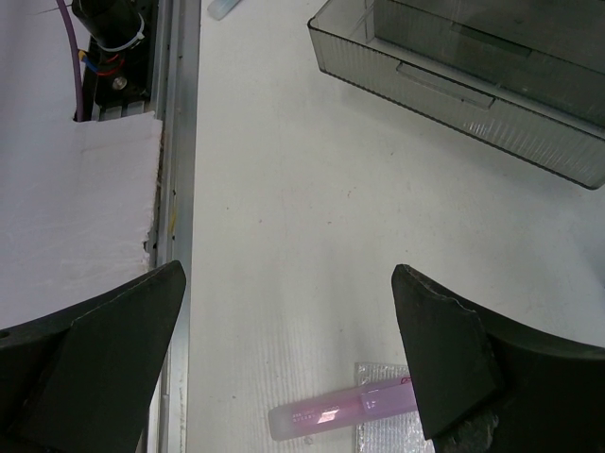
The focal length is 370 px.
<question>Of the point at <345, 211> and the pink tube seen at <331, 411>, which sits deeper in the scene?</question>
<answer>point at <345, 211></answer>
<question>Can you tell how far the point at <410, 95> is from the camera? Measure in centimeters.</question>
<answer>28.0</answer>
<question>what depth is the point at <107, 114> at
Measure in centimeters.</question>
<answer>44.4</answer>
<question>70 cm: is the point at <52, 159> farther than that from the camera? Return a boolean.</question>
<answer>false</answer>
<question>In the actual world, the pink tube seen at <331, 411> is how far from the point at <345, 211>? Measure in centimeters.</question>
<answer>16.6</answer>
